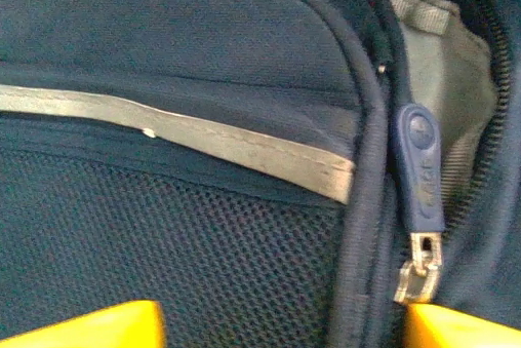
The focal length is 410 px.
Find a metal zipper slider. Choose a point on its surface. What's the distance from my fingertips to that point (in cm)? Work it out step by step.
Where the fingertips would meet: pixel (281, 325), depth ≈ 9.4 cm
Metal zipper slider: pixel (415, 132), depth ≈ 9.2 cm
Forward = object depth - fingertip depth = 9.2 - 9.4 = -0.2 cm
Right of the fingertips ≈ 3.1 cm
Down from the fingertips ≈ -4.5 cm
Distance = √(forward² + right² + down²) = √((-0.2)² + 3.1² + (-4.5)²) = 5.5 cm
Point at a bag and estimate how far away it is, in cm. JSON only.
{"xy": [188, 136], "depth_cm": 10.6}
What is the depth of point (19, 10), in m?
0.130
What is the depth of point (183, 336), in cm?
9.8
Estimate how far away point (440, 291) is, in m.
0.093
